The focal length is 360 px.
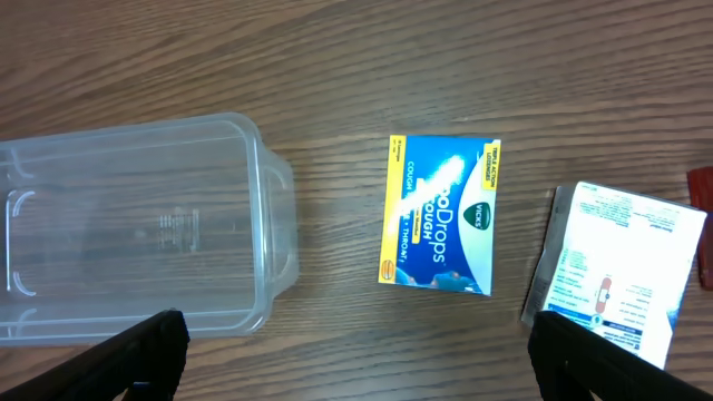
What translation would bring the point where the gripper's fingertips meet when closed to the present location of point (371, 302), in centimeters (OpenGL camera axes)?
(1.5, -5.0, -20.0)

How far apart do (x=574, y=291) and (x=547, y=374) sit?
7.05 inches

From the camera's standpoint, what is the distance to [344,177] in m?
0.306

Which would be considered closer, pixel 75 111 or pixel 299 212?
pixel 299 212

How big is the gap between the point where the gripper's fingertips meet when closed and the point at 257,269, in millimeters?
126

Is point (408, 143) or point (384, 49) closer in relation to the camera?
point (408, 143)

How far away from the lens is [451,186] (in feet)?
0.859

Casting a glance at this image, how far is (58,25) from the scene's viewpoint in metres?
0.364

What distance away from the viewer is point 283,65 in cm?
32.1

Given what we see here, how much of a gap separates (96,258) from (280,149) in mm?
206

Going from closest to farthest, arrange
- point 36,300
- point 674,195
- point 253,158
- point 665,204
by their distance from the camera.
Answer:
point 253,158, point 665,204, point 674,195, point 36,300

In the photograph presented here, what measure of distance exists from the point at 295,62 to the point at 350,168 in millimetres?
108

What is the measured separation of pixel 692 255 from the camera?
0.754ft

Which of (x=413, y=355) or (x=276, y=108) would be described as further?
(x=276, y=108)

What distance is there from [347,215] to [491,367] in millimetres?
163

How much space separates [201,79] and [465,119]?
240mm

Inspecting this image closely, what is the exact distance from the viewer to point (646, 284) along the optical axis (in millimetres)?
231

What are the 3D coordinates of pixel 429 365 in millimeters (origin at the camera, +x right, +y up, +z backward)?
(60, -132, -284)

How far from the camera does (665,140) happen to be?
0.268m

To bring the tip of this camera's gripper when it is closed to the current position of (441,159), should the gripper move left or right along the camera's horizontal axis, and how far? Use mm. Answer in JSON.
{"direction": "right", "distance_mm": 65}

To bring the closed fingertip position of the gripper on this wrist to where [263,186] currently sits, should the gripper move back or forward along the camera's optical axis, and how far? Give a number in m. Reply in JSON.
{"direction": "forward", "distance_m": 0.117}

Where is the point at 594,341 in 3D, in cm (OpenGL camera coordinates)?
(4.9, -2.9, -7.2)

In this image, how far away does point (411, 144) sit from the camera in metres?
0.271

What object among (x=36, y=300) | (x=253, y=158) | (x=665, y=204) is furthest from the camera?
(x=36, y=300)

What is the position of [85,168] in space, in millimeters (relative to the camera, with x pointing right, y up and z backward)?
(-260, 29, -347)

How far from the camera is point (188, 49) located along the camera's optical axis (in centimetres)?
33.8

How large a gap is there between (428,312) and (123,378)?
246 mm
